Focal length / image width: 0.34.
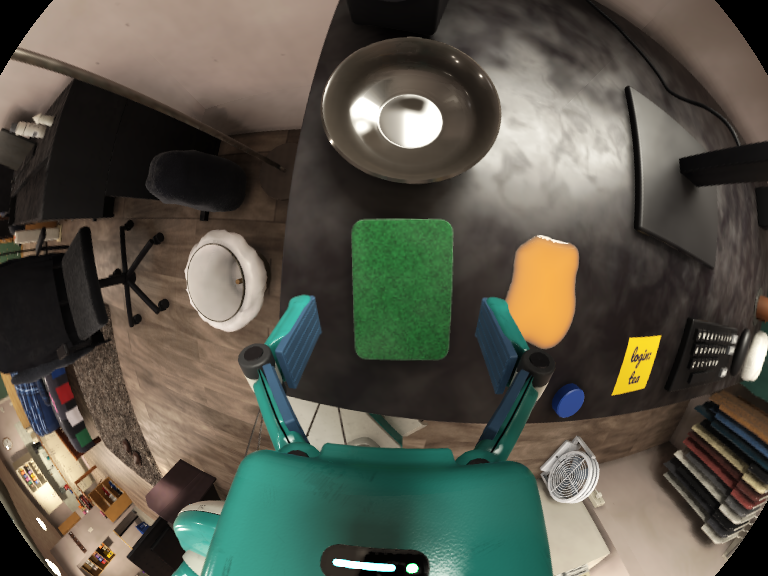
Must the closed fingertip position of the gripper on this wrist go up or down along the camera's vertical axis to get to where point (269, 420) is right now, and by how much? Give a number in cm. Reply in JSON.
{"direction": "down", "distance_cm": 2.9}

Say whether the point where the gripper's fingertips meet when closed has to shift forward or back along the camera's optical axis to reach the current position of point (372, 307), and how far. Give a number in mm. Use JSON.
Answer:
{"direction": "forward", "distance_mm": 37}

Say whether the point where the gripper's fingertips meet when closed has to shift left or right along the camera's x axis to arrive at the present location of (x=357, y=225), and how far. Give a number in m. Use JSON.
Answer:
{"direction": "left", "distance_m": 0.024}

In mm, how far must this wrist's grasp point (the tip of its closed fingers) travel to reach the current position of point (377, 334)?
44

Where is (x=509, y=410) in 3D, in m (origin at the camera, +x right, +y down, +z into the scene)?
(0.040, 0.039, 0.071)

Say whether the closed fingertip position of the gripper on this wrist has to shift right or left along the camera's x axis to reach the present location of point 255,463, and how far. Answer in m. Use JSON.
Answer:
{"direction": "left", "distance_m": 0.036}

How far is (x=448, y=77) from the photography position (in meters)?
0.153

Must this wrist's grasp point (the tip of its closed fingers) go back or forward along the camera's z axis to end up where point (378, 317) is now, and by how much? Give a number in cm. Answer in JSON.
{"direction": "forward", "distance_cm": 3.8}

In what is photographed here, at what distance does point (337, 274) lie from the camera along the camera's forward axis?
0.203 metres

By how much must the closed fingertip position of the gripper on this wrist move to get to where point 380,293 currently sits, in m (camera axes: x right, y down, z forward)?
(-0.009, -0.013, 0.035)

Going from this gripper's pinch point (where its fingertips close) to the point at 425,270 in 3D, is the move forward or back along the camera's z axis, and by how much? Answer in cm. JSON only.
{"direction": "forward", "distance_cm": 3.0}

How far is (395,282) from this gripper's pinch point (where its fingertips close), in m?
0.039

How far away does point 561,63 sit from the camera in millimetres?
150

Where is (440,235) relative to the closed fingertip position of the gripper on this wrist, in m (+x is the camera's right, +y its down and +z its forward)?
(0.028, -0.050, 0.026)

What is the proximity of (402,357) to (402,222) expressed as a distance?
3.54 inches

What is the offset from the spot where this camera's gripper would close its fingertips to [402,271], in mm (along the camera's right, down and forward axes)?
(5, -27, 32)

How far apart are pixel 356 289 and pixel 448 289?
5.9cm

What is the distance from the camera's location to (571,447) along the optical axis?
1.042m

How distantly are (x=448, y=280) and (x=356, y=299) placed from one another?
0.199 feet

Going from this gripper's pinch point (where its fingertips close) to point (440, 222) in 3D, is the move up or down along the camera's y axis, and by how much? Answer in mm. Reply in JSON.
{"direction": "up", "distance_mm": 58}
